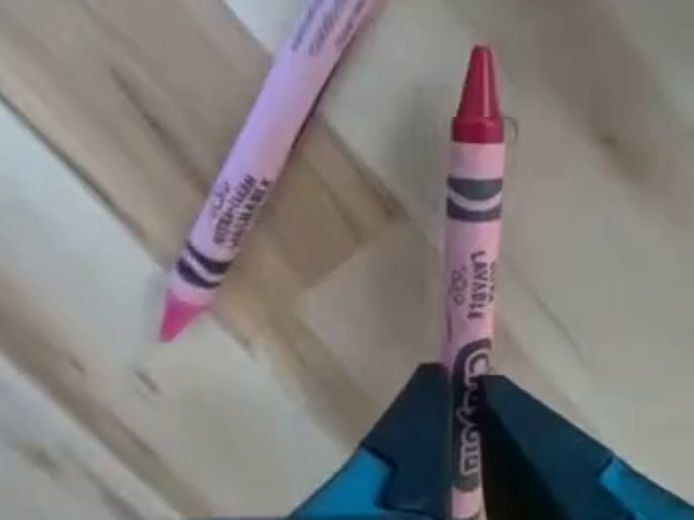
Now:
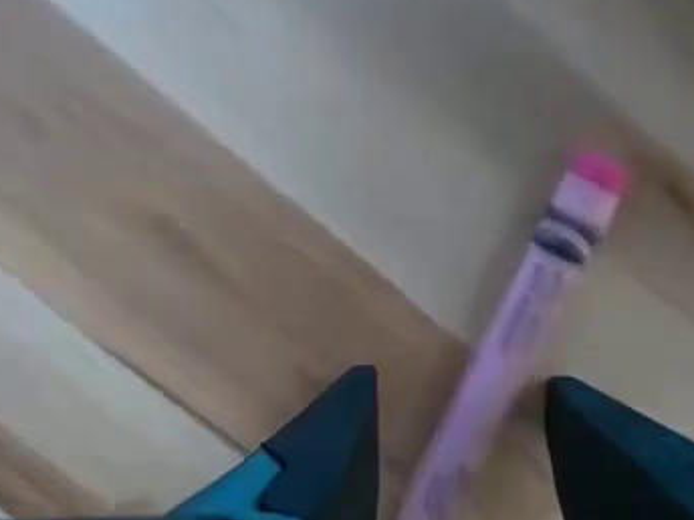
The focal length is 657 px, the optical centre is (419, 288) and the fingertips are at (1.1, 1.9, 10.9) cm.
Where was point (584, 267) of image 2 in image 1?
out of view
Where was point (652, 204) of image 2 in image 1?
out of view
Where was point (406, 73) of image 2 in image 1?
out of view
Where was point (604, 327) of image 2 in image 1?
[406, 45]
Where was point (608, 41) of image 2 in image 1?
out of view
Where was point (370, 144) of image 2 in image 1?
out of view
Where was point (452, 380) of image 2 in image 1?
[253, 87]
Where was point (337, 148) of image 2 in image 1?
out of view
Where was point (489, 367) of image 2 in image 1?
[281, 66]
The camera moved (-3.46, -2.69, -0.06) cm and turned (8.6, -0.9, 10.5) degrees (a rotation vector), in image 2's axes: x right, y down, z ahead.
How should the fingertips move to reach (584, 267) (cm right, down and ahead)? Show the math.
Same point in image 1: out of view, so can't triangulate
Depth by eye ≈ 10.3 cm
Right of the camera = (x - centre x) · depth / focal length = (584 - 419) · 10.3 / 657 = 2.6 cm
Down from the camera = (y - centre y) · depth / focal length = (267 - 288) · 10.3 / 657 = -0.3 cm
From the fingertips = (right, down, depth) - fingertips = (2.6, -0.3, 10.3) - (1.1, 1.9, 10.9) = (1.5, -2.2, -0.6) cm
Would closing now pinch that exact spot? no
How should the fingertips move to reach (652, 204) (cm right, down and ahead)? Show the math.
Same point in image 1: out of view, so can't triangulate
Depth by eye ≈ 10.0 cm
Right of the camera = (x - centre x) · depth / focal length = (652 - 419) · 10.0 / 657 = 3.5 cm
Down from the camera = (y - centre y) · depth / focal length = (204 - 288) · 10.0 / 657 = -1.3 cm
From the fingertips = (right, down, depth) - fingertips = (3.5, -1.3, 10.0) - (1.1, 1.9, 10.9) = (2.4, -3.2, -0.9) cm
Would closing now pinch that exact spot? no
